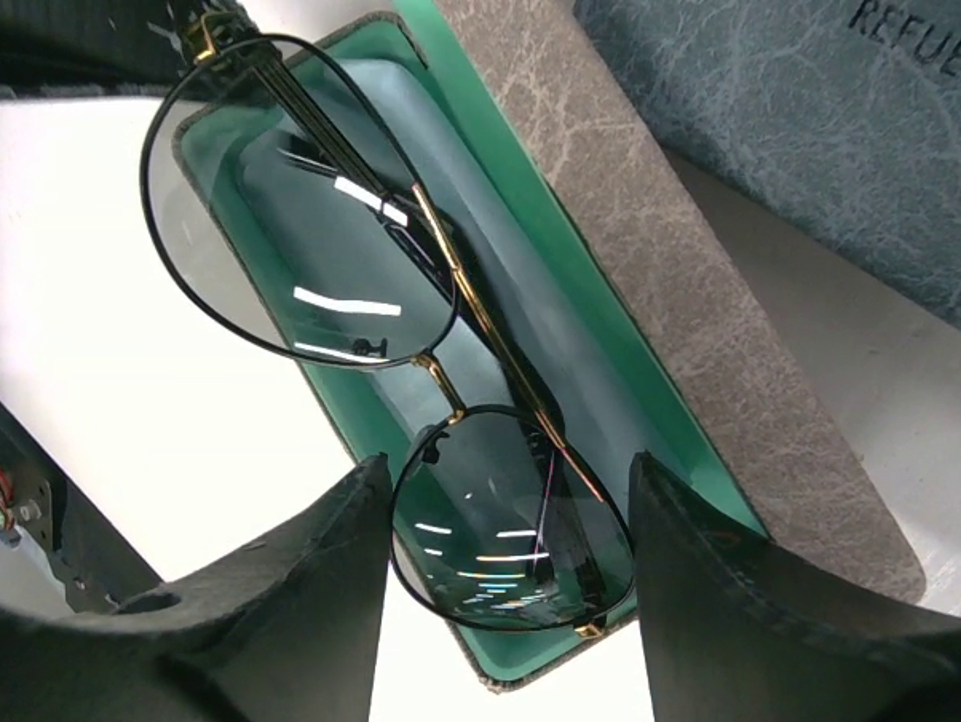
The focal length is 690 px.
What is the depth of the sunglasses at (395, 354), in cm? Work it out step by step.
Real size ≈ 13.2 cm
Edge pixels: (186, 75), (602, 630)
Size in the image = √((602 − 186)² + (630 − 75)²) = 694 px
Depth = focal length × real size ÷ size in the image = 690 × 13.2 ÷ 694 = 13.1 cm
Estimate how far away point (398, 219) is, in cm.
12.9
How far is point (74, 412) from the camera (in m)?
0.367
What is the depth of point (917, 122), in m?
0.098
